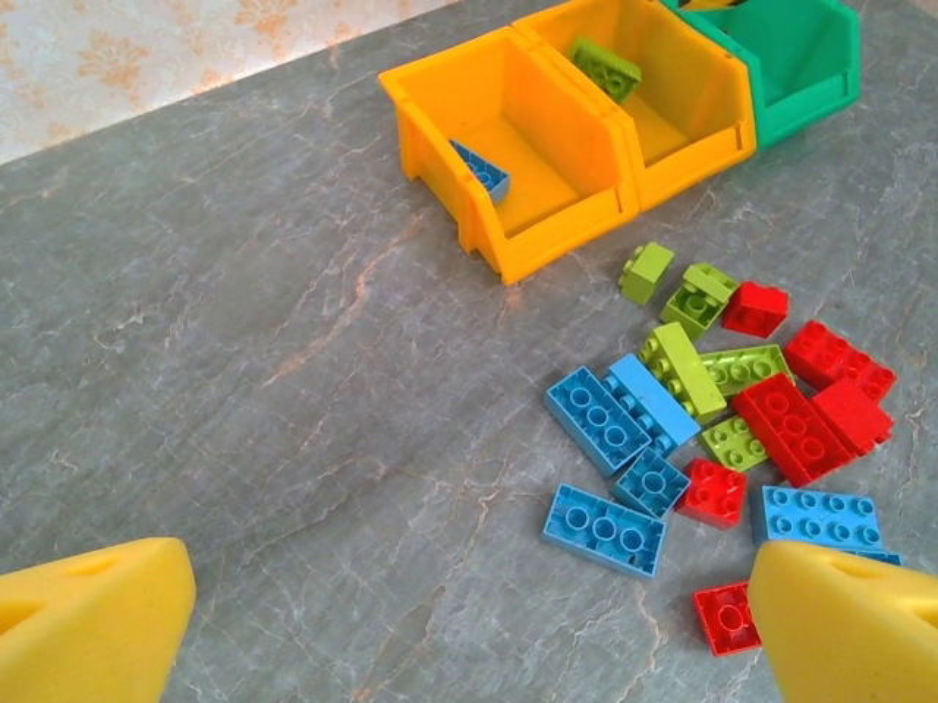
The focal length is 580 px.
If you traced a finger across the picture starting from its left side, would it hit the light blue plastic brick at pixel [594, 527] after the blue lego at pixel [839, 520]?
No.

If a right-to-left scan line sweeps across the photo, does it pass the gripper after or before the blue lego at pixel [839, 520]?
After.

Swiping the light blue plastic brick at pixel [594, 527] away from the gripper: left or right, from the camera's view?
Right.

